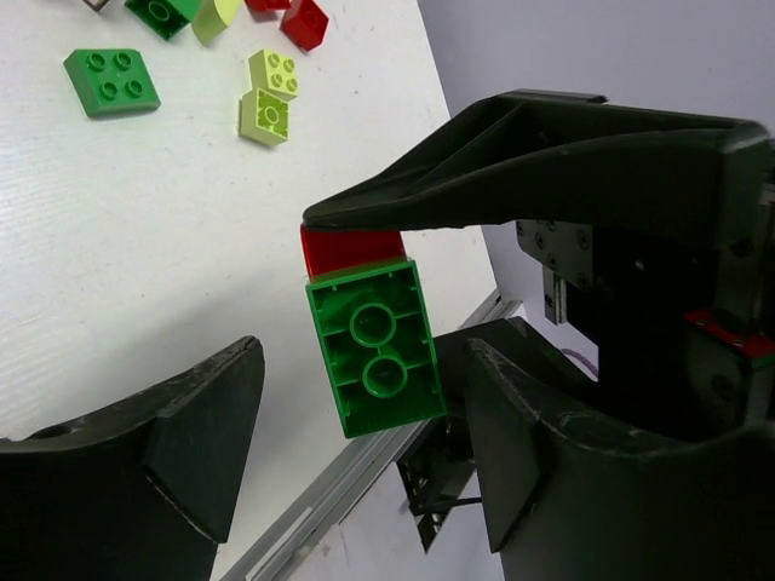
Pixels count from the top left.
Question: closest to fingertips? the square green brick @ (273, 69) / the green lego @ (112, 79)
Answer: green lego

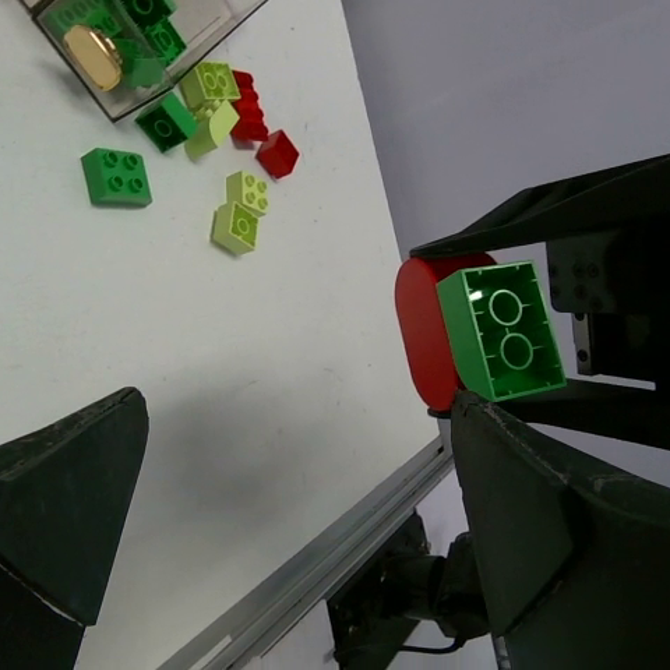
Question: closest to fingertips? the square green brick @ (247, 189) / the red lego @ (278, 154)
Answer: square green brick

